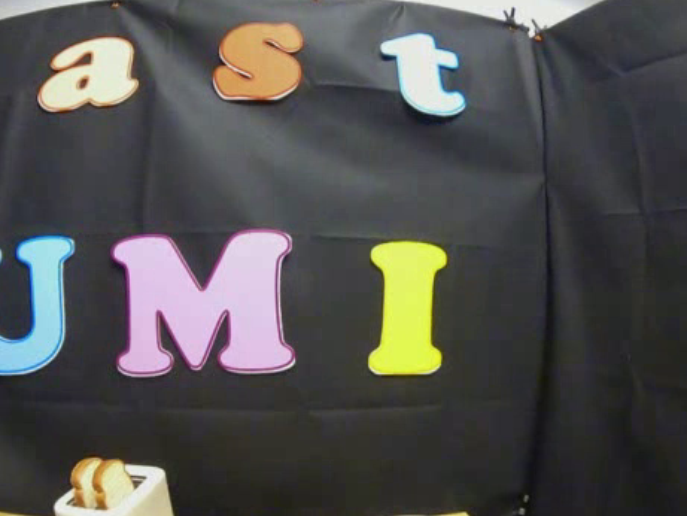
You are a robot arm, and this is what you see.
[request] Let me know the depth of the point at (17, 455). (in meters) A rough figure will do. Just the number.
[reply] 0.73
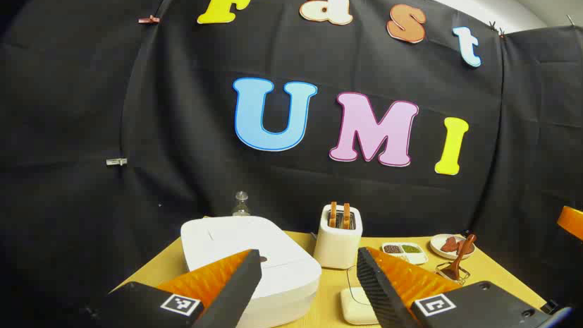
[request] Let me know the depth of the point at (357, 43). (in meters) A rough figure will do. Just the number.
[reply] 0.74
